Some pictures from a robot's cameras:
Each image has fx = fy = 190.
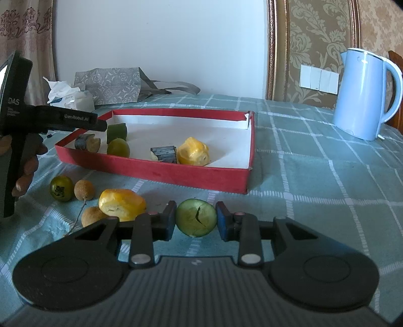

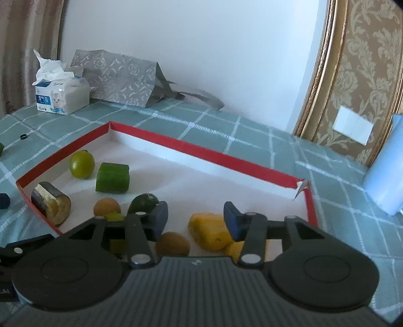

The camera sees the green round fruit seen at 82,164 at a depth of 196 mm.
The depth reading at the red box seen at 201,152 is 263 mm.
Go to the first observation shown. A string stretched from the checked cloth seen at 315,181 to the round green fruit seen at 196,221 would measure 189 mm.
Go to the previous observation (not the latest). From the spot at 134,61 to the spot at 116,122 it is 559 mm.
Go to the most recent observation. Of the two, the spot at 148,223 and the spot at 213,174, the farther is the spot at 213,174.
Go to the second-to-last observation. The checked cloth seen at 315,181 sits 219 mm from the camera.
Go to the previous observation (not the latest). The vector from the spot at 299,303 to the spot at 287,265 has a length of 17 mm.
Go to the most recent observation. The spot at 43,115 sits 335 mm from the camera.
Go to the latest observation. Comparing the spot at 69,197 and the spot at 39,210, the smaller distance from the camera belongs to the spot at 39,210.
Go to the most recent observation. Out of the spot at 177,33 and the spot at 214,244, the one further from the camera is the spot at 177,33.
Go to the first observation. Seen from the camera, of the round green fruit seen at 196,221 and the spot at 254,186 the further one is the spot at 254,186.
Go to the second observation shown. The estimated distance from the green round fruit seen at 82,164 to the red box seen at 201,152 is 160 mm.
